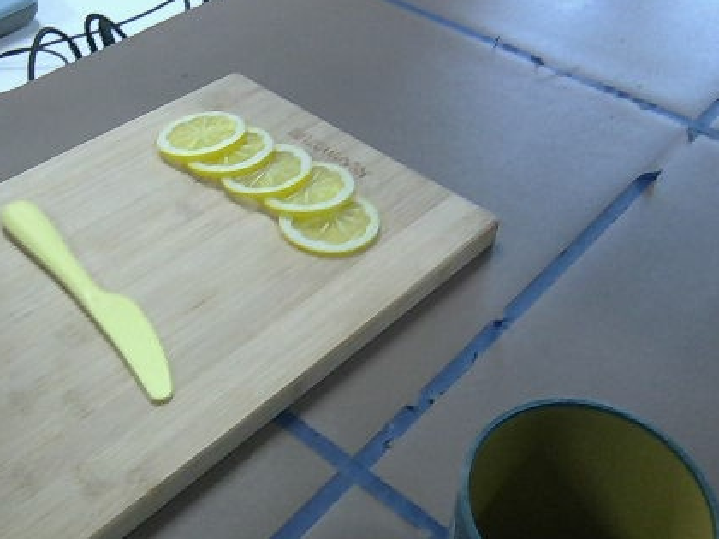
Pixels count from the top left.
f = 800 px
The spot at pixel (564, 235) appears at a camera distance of 529 mm.
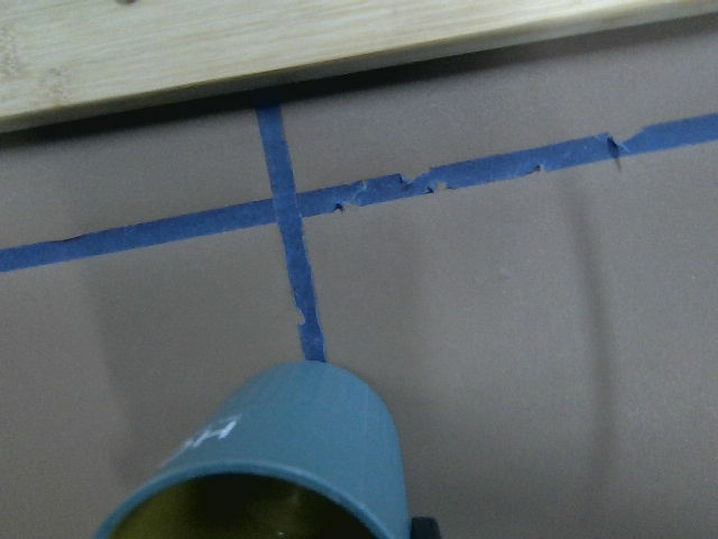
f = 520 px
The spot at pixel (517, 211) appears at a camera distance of 199 mm.
